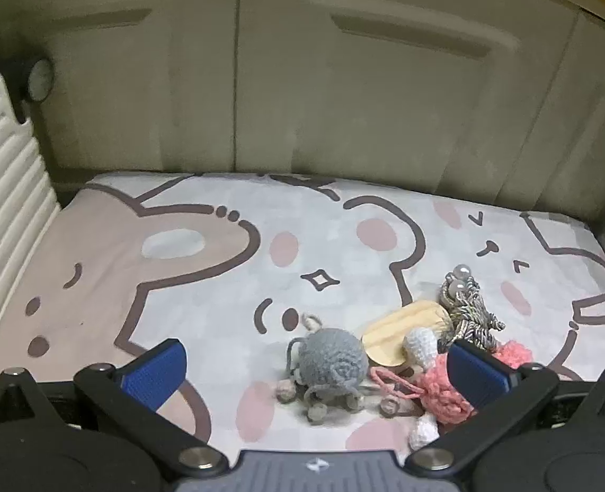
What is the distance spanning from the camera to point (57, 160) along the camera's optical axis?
18.38 inches

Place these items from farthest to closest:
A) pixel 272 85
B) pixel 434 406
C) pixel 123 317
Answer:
pixel 272 85 > pixel 123 317 > pixel 434 406

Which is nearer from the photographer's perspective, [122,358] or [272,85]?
[122,358]

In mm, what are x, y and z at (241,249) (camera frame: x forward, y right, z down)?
(393, -61, 4)

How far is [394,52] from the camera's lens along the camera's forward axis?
37.2cm

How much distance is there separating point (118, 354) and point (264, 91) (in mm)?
309

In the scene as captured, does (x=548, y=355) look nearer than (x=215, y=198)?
Yes

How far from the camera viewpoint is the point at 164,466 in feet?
0.19

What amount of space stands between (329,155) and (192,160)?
0.17 meters

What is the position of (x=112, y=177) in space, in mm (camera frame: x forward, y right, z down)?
(447, -236, -85)

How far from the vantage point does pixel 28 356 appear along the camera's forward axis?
278 mm

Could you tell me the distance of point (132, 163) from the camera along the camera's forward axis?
1.601 ft

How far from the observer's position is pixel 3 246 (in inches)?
12.60

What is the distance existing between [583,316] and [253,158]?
0.46 metres

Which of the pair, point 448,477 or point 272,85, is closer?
point 448,477

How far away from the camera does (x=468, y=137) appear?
43.8 cm

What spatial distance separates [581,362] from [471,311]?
17.0 centimetres

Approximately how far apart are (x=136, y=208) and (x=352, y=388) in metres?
0.30

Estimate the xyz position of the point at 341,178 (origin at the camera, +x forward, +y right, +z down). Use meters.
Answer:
(0.484, 0.048, -0.083)

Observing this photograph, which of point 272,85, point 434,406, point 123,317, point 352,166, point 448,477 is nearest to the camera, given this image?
point 448,477

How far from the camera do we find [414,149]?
460 millimetres

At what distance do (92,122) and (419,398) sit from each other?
1.592 ft

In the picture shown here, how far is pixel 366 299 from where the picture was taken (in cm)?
37.0
